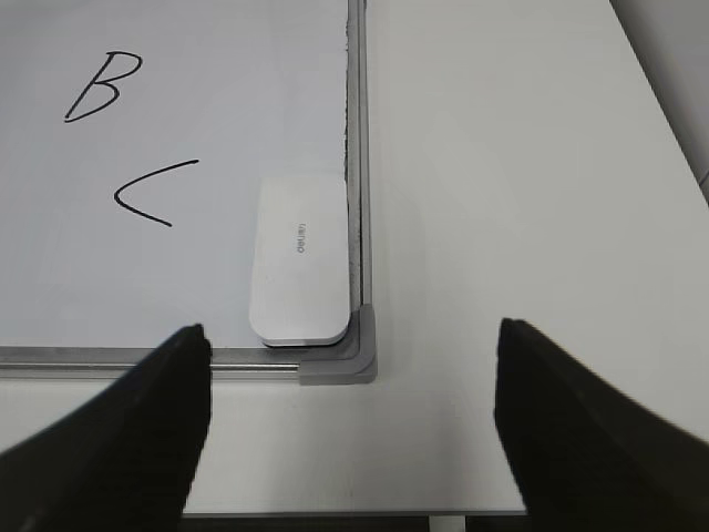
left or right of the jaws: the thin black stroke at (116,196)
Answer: Left
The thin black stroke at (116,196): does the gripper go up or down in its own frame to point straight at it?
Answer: Down
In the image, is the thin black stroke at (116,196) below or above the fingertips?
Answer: Above
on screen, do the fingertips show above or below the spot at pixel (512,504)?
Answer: Above
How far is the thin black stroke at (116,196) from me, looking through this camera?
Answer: 413 mm
